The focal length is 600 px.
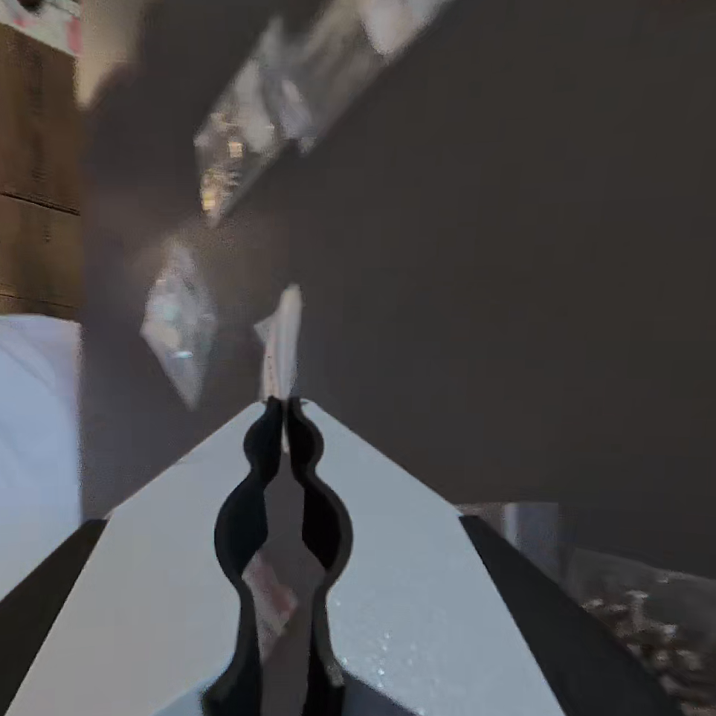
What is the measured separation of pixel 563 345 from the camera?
13.8 centimetres

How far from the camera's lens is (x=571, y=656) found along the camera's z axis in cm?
7.1

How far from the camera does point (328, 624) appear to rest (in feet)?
0.237

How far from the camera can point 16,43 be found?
2.536m

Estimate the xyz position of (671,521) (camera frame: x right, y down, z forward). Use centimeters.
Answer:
(5.9, 3.3, 11.8)

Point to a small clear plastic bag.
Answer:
(284,340)

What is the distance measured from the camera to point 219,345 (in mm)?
223

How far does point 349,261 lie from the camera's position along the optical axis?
0.606ft

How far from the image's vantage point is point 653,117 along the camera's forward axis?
0.135 m

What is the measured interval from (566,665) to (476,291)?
0.099 meters

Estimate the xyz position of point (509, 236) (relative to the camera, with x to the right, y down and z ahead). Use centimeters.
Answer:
(3.4, -2.6, 15.1)

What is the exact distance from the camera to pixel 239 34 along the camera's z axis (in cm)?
24.0
